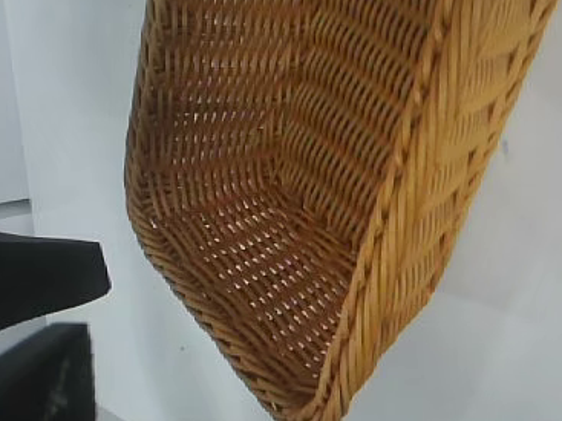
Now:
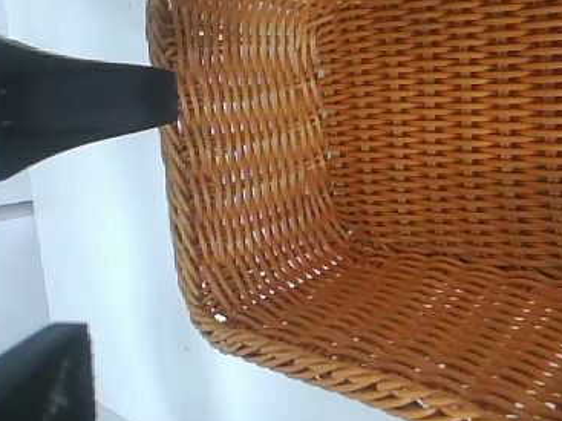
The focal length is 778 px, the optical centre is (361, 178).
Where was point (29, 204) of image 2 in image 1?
[27, 203]
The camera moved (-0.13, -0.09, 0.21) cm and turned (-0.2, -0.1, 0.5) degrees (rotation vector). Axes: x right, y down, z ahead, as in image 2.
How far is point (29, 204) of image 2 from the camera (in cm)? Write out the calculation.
Match in image 1: (27, 203)
Lens distortion: too large to triangulate
Depth: about 91.4 cm
